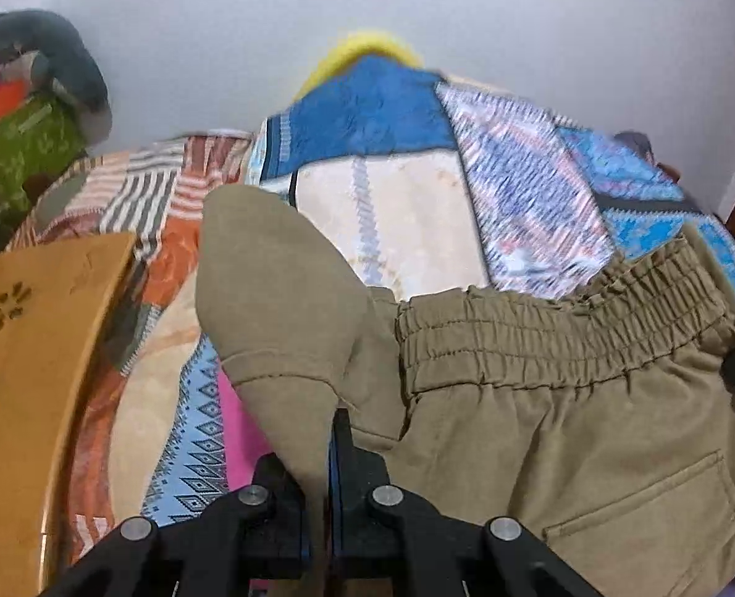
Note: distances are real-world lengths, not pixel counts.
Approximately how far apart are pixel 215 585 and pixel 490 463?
0.125m

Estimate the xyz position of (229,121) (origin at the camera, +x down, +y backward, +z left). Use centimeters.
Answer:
(-59.6, -110.2, 43.7)

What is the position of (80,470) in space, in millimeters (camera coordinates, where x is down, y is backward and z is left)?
(143, -226, 238)

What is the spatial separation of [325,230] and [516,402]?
0.699 ft

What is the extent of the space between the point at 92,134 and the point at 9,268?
3.269 feet

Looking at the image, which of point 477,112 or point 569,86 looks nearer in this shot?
point 477,112

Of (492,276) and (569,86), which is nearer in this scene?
(492,276)

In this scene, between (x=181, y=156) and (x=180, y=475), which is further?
(x=181, y=156)

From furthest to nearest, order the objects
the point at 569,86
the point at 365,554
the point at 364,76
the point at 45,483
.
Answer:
the point at 569,86 → the point at 364,76 → the point at 45,483 → the point at 365,554

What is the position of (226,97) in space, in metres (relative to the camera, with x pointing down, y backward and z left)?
(-0.658, -1.036, 0.427)

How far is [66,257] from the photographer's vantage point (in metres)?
0.356

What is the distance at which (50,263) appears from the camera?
347 mm

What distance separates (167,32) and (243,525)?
4.212 ft

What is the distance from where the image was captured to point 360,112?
0.389 meters

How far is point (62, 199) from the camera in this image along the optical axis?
484mm

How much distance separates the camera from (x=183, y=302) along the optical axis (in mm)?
337

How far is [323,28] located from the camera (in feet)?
3.012

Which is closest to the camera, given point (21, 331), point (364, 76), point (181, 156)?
point (21, 331)

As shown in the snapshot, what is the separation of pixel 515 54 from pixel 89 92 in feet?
4.525

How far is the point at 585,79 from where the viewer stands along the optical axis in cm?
105.0

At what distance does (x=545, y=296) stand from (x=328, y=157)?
24.3cm

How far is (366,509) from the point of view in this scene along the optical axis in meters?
0.072

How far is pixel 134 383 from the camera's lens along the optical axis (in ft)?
0.862
